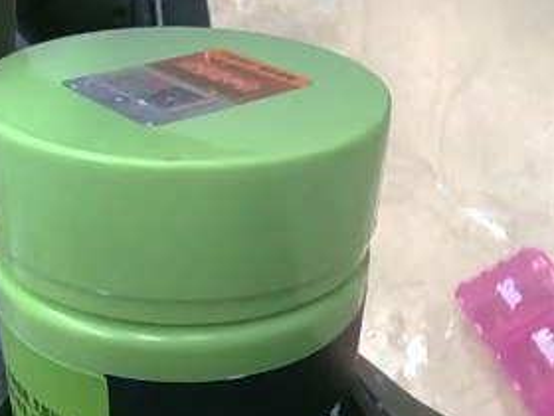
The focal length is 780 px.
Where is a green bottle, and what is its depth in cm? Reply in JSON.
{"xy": [179, 179], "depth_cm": 7.2}
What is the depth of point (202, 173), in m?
0.072
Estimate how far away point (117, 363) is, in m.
0.083
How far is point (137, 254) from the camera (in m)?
0.077
